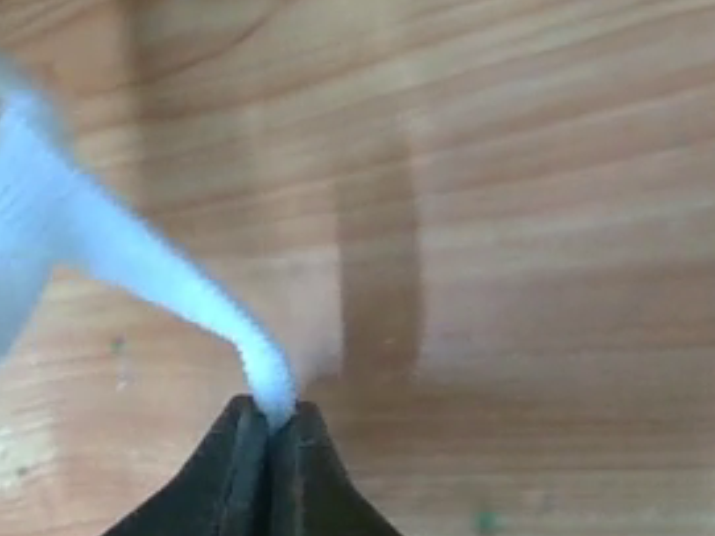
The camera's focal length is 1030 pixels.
What depth does the camera see the spot at pixel x=515, y=466 at? [meters] No need to be exact.
Answer:
0.15 m
Let me check the distance from the spot at pixel x=186, y=209 to the spot at pixel x=639, y=241. [meters] No need to be exact.
Answer:
0.07 m
Which has the lower depth value, the spot at pixel x=186, y=209 or the spot at pixel x=645, y=238?
Answer:
The spot at pixel x=645, y=238
Along the viewing direction, how far away is the spot at pixel x=69, y=447? [meters] No need to be exact.
Answer:
0.17 m
If I'm looking through this camera, how far away is the spot at pixel x=639, y=241? [meters] No need to be exact.
Answer:
0.14 m
Which is at a greater distance from the camera, the spot at pixel x=196, y=502 or the spot at pixel x=439, y=106?
Answer:
The spot at pixel x=439, y=106
